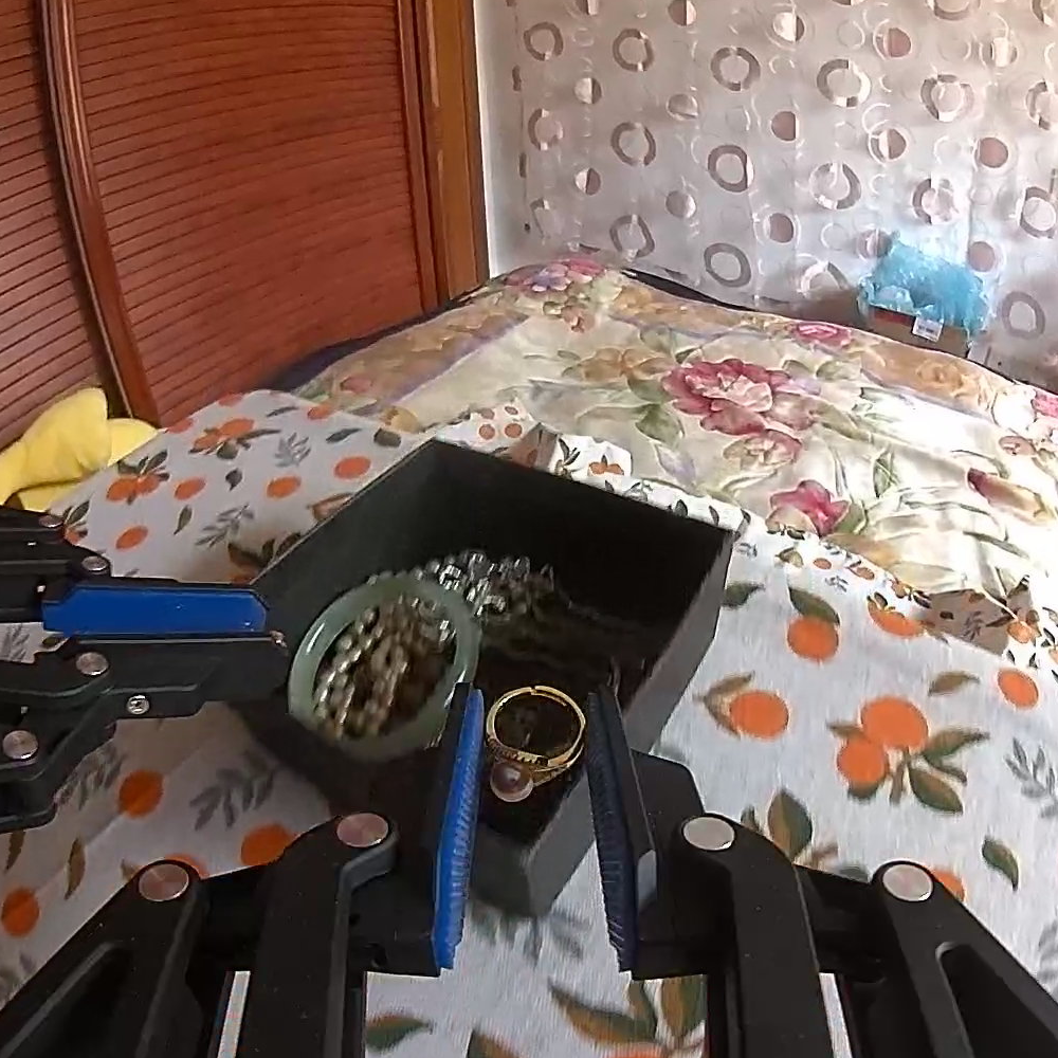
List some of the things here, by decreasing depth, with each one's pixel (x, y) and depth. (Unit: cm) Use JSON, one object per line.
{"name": "blue plastic bag", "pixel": [907, 280], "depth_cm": 151.8}
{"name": "black box", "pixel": [618, 558], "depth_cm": 22.9}

